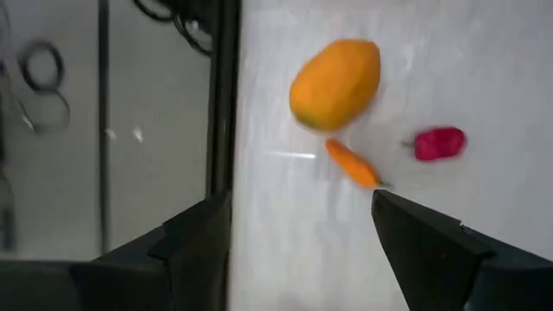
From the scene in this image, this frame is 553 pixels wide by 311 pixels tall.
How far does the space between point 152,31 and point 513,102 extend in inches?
53.81

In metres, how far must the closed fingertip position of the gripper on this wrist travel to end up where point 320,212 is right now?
0.138

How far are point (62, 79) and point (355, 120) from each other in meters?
1.733

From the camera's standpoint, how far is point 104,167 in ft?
4.588

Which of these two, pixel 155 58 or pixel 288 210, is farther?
pixel 155 58

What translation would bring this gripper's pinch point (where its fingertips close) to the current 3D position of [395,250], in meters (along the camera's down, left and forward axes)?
(0.012, -0.029, -0.017)

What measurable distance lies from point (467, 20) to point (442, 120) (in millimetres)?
73

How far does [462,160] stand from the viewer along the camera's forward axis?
0.679ft

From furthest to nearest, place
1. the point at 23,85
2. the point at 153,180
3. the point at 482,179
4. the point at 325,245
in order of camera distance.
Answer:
the point at 23,85 → the point at 153,180 → the point at 325,245 → the point at 482,179

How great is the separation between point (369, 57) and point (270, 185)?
5.26 inches

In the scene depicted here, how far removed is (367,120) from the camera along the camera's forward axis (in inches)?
8.87

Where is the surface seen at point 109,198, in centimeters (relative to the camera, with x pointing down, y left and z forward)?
(20.1, 85.6, 140.5)

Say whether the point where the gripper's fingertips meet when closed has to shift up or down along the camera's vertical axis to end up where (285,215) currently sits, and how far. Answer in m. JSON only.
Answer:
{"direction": "down", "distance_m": 0.032}

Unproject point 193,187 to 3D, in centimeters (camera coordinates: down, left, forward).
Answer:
(13.1, 37.5, 123.9)

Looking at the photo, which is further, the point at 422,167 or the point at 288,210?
the point at 288,210

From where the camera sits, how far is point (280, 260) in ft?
0.841

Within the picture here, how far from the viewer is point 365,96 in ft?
0.625

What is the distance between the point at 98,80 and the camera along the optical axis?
1.356 metres

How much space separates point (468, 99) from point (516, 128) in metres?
0.037

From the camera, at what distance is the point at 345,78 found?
179 mm

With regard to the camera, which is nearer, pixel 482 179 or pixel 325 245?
pixel 482 179

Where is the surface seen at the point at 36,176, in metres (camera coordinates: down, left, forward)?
(0.104, 1.375, 1.574)

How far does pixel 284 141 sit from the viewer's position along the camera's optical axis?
24.7 centimetres

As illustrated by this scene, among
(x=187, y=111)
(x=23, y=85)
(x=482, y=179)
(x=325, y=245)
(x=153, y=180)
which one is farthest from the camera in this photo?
(x=23, y=85)

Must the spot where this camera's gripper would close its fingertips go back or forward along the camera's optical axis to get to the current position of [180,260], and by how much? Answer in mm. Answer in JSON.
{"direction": "back", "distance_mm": 46}

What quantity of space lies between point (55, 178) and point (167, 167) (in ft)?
2.508

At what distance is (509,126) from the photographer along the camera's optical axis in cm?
19.7
